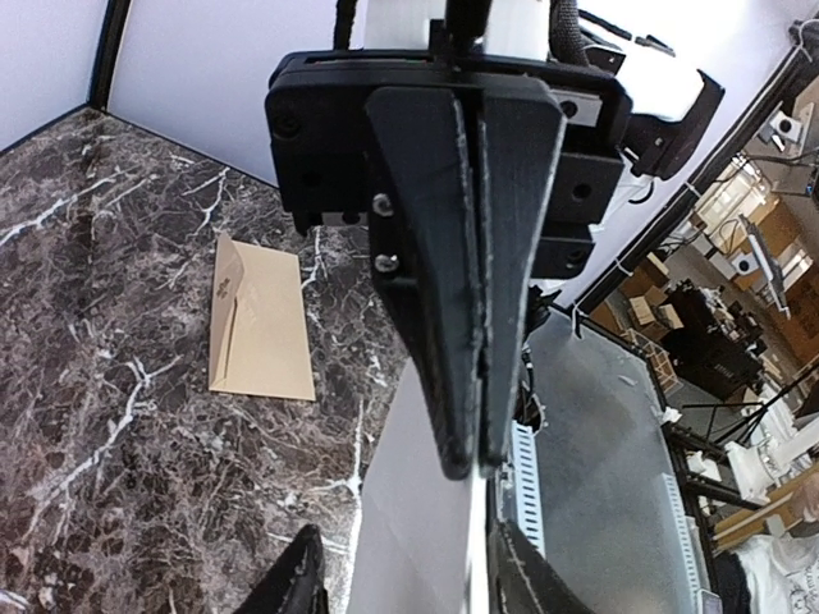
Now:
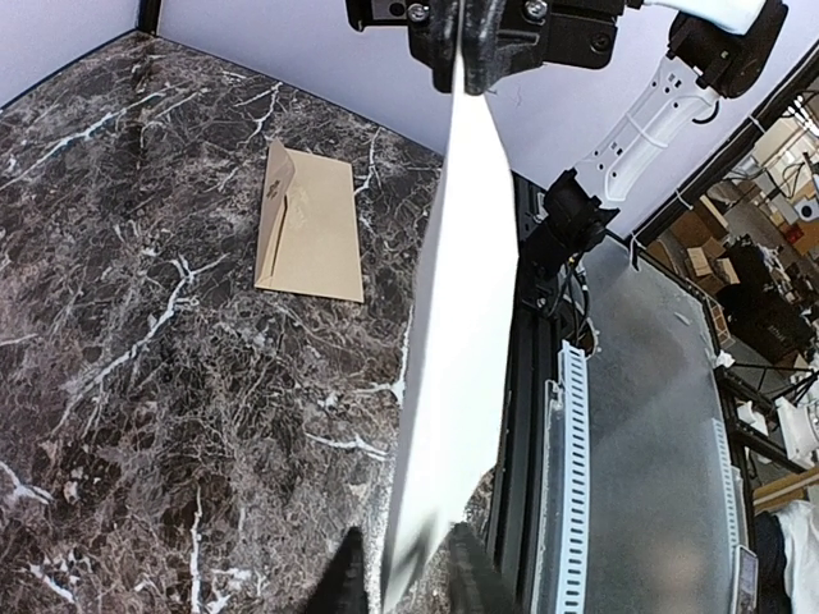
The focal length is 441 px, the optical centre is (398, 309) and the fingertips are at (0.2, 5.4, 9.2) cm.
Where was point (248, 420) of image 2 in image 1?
[213, 523]
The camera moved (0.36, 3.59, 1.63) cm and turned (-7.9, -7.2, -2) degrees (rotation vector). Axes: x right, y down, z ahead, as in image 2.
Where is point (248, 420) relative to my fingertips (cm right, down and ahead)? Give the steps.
In image 1: (213, 523)
Lens distortion: too large to triangulate
Depth by eye: about 32.4 cm
Right of the camera: about -11.7 cm
Down from the camera: about 8.7 cm
From the fingertips = (right, down, depth) - fingertips = (-11.7, 8.7, 32.4) - (0.2, 5.4, 9.2) = (-11.9, 3.3, 23.2) cm
Between the fingers? no
